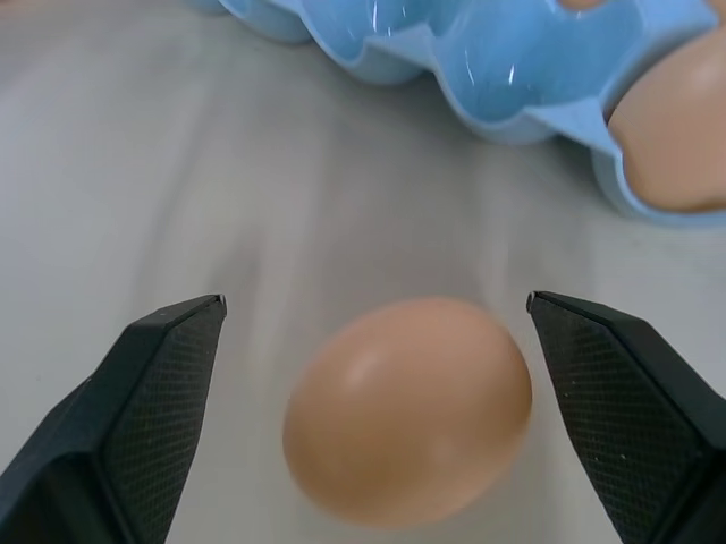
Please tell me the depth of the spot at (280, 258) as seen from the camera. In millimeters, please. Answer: 134 millimeters
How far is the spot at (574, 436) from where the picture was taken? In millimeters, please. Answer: 79 millimeters
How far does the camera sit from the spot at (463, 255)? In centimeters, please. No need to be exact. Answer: 13 centimeters
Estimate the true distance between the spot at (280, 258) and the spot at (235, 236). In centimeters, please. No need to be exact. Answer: 2 centimeters
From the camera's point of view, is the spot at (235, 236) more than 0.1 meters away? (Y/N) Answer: Y
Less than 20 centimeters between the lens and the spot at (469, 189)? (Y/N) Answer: Y
